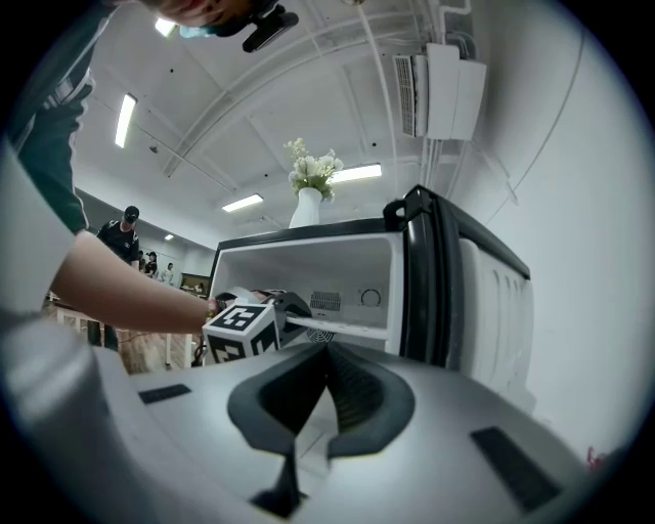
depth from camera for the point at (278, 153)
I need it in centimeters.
228 cm
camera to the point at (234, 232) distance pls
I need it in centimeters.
477 cm
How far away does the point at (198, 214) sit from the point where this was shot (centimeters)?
365 cm
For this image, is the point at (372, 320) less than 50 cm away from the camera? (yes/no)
yes
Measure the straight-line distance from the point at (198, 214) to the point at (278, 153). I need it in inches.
131 in
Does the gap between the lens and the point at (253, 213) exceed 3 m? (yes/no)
yes
